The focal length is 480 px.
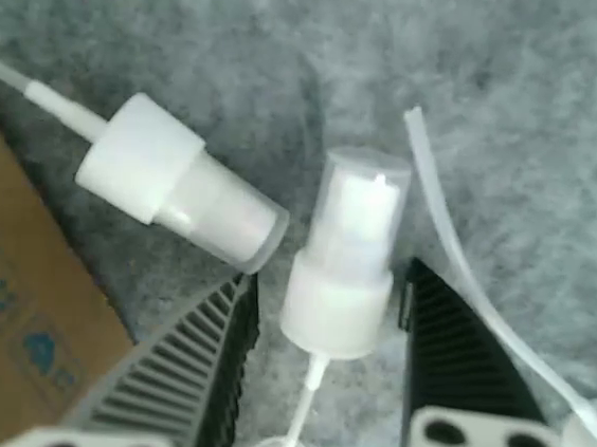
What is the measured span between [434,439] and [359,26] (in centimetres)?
9.2

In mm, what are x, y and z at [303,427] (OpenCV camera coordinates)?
(2, 69, 161)

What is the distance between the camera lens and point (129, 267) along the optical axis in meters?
0.147

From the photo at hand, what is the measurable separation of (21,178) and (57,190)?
1.4cm

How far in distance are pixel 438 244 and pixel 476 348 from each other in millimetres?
42

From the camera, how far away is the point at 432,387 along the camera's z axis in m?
0.089

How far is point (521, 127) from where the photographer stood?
0.120 meters

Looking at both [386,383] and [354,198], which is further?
[386,383]

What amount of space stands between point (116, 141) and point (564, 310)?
128mm

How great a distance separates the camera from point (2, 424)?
0.300 ft

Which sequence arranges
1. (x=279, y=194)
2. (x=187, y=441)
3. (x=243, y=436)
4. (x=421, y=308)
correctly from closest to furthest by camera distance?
(x=187, y=441) → (x=421, y=308) → (x=279, y=194) → (x=243, y=436)

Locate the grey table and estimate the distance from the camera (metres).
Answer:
[563, 96], 0.116 metres

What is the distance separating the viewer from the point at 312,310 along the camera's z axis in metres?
0.121

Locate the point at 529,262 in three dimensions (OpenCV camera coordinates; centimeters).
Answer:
(6.4, 1.1, 13.2)

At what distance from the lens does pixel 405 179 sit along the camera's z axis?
11.5 cm

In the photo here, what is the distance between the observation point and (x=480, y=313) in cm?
13.5

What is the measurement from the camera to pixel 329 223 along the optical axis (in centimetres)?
11.6

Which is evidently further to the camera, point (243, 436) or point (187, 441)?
point (243, 436)
